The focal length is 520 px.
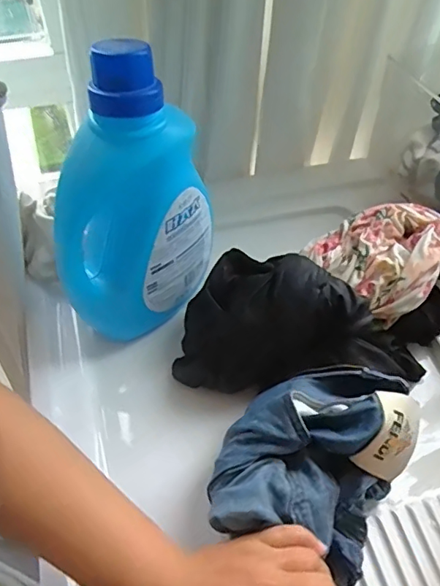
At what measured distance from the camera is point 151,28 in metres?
0.54

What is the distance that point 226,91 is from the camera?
2.121 feet

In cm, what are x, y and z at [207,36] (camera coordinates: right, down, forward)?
(-1.4, -27.6, 55.8)

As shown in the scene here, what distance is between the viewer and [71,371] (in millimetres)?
578

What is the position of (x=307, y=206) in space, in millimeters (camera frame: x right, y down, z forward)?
(126, -126, 748)

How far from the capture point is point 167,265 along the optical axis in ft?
1.75

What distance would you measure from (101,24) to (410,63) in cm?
38.0

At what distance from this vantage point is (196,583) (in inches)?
13.60

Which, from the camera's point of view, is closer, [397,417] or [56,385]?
[397,417]

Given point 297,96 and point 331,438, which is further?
point 297,96

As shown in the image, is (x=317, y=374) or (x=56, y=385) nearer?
(x=317, y=374)

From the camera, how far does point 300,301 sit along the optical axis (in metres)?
0.47

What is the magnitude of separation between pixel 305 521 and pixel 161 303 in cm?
27.6

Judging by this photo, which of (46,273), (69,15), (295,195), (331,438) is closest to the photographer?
(331,438)

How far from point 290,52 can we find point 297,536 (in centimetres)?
53.5

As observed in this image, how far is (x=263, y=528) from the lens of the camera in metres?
0.39

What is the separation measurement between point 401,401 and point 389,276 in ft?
0.46

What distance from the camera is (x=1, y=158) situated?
516 mm

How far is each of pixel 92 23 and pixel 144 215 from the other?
218mm

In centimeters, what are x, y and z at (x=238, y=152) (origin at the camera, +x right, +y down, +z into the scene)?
(2.6, -20.0, 73.5)

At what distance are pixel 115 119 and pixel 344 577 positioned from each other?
1.360ft

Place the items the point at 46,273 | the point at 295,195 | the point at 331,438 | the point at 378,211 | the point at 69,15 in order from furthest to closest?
1. the point at 295,195
2. the point at 46,273
3. the point at 378,211
4. the point at 69,15
5. the point at 331,438

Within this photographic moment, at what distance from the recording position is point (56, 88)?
95.1 cm
